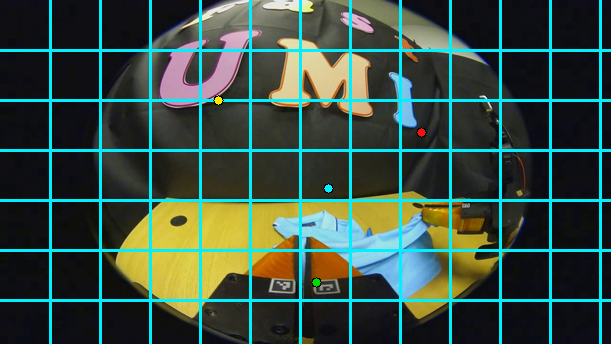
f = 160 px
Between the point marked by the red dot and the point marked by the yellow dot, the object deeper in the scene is the point marked by the red dot.
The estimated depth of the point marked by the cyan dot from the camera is 49.4 cm.
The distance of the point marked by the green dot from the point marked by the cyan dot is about 43.6 cm.
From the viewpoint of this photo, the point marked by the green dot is 6.4 cm away.
